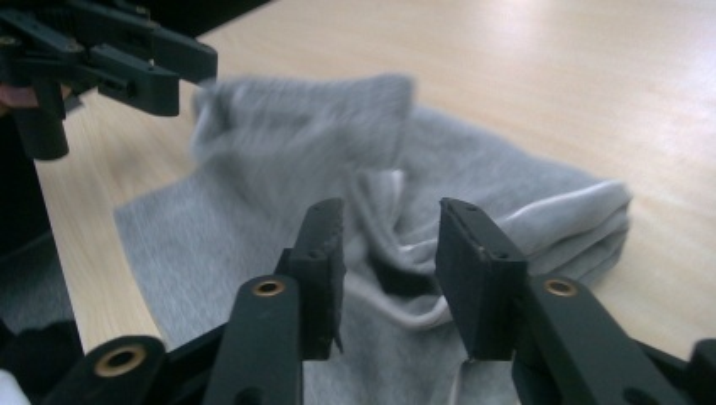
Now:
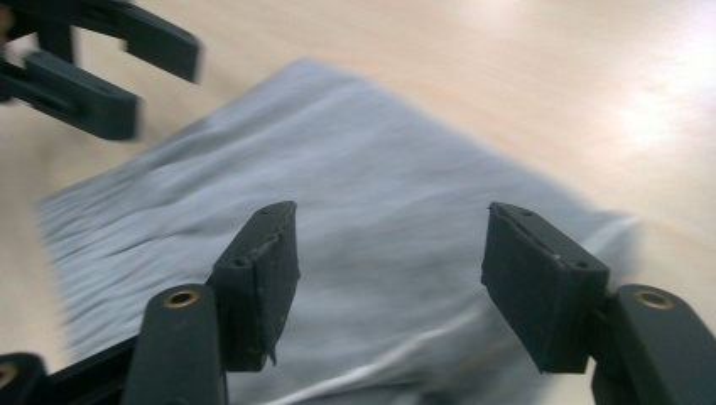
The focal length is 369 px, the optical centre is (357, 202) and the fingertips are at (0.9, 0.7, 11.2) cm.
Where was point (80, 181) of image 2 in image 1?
[148, 191]
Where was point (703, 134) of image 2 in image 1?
[698, 122]
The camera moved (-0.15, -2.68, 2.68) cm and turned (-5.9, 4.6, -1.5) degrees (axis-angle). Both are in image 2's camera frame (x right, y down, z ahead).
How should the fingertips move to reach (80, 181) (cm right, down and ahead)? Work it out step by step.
Same point in image 1: (148, 191)
Lens distortion: small
Corrected for the turn = (148, 191) rotated by (5.9, -4.6, 1.5) degrees = (106, 145)
Disparity in y = 145 - 181 = -36 px
Pixels from centre = 145 - 202 = -57 px
Depth = (focal length * move down - pixels from centre * move ahead) / disparity = (369 * (-2.68) - (-57) * 2.68) / (-36) = (-988.92 - (-152.76)) / (-36) = -836.16 / (-36) = 23.2 cm
Right of the camera: about -17.7 cm
Down from the camera: about -1.3 cm
Offset = (right, down, depth) - fingertips = (-17.7, -1.3, 23.2) - (0.9, 0.7, 11.2) = (-18.6, -2.0, 12.0) cm
Is that point where the fingertips would close? no
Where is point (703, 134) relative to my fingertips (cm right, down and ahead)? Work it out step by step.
Same point in image 1: (698, 122)
Lens distortion: small
Corrected for the turn = (698, 122) rotated by (5.9, -4.6, 1.5) degrees = (657, 96)
Disparity in x = 657 - 703 = -46 px
Pixels from centre = 657 - 357 = 300 px
Depth = (focal length * move right - pixels from centre * move ahead) / disparity = (369 * (-0.15) - 300 * 2.68) / (-46) = (-55.35 - 804) / (-46) = -859.35 / (-46) = 18.7 cm
Right of the camera: about 17.7 cm
Down from the camera: about -3.5 cm
Offset = (right, down, depth) - fingertips = (17.7, -3.5, 18.7) - (0.9, 0.7, 11.2) = (16.8, -4.2, 7.5) cm
Is that point where the fingertips would close? no
